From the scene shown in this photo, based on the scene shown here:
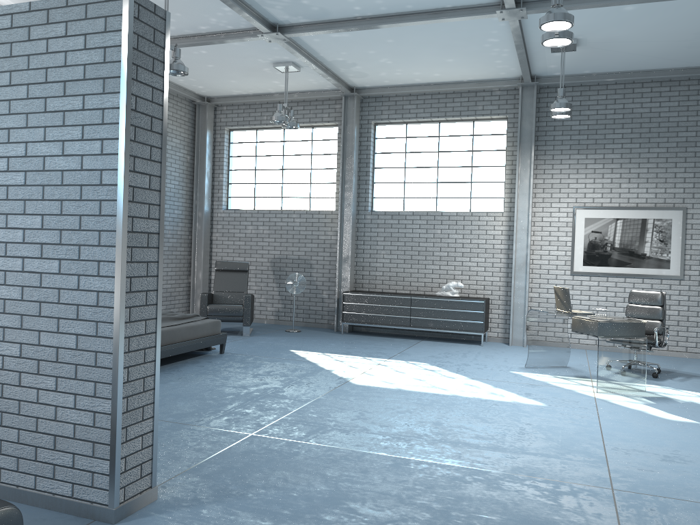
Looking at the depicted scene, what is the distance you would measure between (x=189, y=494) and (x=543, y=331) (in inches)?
207

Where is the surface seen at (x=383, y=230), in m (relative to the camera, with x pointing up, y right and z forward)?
(0.52, 0.55, 10.00)

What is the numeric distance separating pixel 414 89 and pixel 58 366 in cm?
778

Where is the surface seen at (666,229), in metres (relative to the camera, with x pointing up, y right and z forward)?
(0.47, 4.48, 8.57)

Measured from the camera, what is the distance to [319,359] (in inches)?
290

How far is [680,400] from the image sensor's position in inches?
229

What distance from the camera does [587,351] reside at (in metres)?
8.75

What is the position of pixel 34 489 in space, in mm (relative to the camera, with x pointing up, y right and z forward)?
(-1129, -1567, 3012)

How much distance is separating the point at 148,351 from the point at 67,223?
2.42ft

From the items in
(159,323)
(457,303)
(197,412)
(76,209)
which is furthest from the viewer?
(457,303)

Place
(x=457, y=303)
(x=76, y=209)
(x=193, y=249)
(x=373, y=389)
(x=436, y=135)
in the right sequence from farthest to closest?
(x=193, y=249), (x=436, y=135), (x=457, y=303), (x=373, y=389), (x=76, y=209)

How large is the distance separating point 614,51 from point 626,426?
16.7 feet

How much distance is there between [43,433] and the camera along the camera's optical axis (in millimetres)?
2991

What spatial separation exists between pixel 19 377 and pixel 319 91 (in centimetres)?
797

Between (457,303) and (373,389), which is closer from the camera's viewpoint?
(373,389)

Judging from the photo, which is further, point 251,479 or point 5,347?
point 251,479

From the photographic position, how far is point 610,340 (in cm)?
606

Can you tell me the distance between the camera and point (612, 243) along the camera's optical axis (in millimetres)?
8806

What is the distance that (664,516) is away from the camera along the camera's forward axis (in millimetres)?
3147

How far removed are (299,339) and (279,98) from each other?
4236mm

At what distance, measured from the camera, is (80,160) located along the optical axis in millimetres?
2907

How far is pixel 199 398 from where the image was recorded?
5269mm
